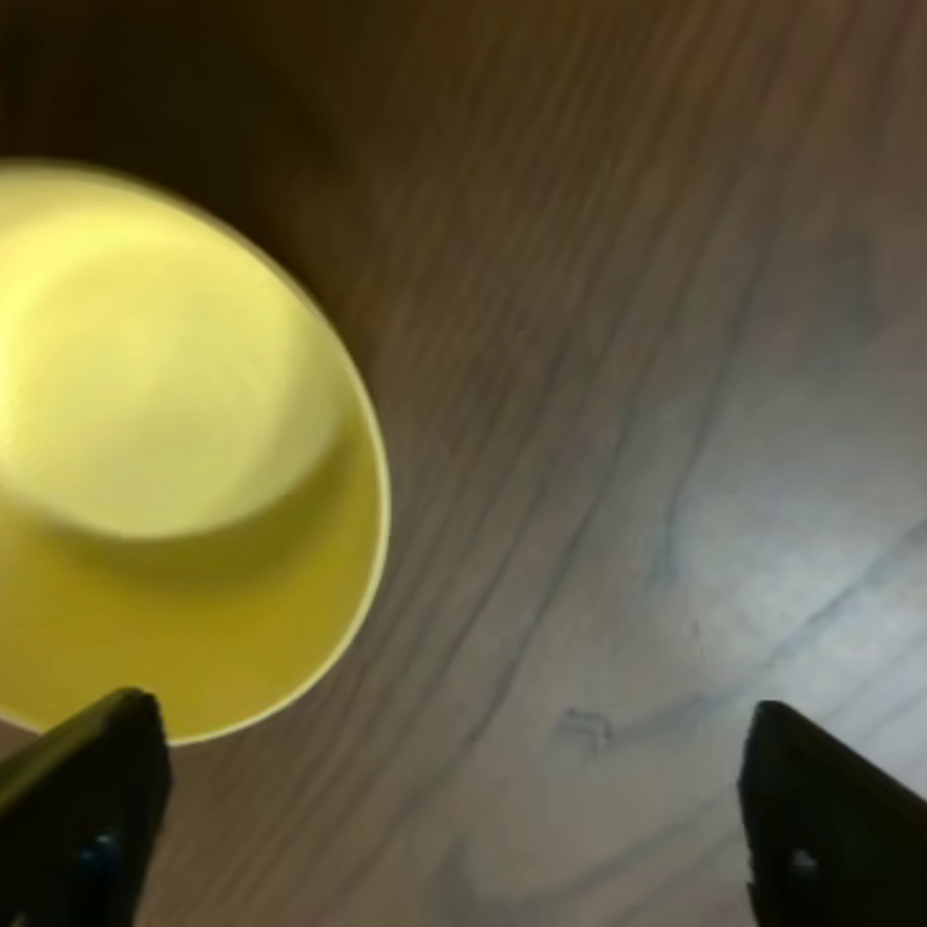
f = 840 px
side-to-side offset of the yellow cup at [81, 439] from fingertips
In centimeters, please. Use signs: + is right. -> -9
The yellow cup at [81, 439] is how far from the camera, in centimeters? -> 20
